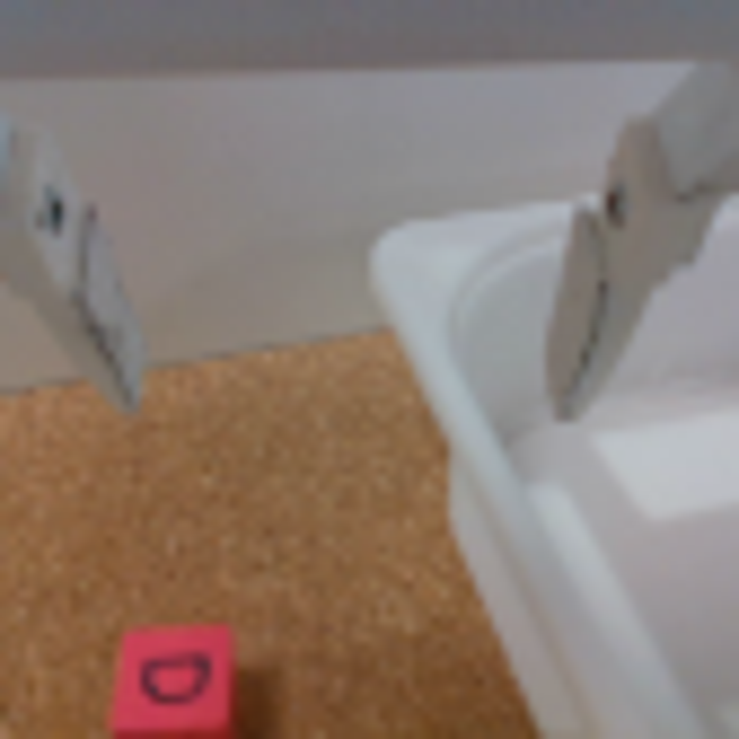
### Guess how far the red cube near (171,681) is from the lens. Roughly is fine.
approx. 282 mm

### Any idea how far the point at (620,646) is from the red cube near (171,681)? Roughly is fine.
approx. 158 mm

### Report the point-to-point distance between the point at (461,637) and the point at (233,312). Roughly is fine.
approx. 185 mm

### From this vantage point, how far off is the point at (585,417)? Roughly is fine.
approx. 419 mm

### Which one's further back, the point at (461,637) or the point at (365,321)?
the point at (365,321)

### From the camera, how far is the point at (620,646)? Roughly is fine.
approx. 333 mm

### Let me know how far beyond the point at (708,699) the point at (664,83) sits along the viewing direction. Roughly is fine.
approx. 111 mm

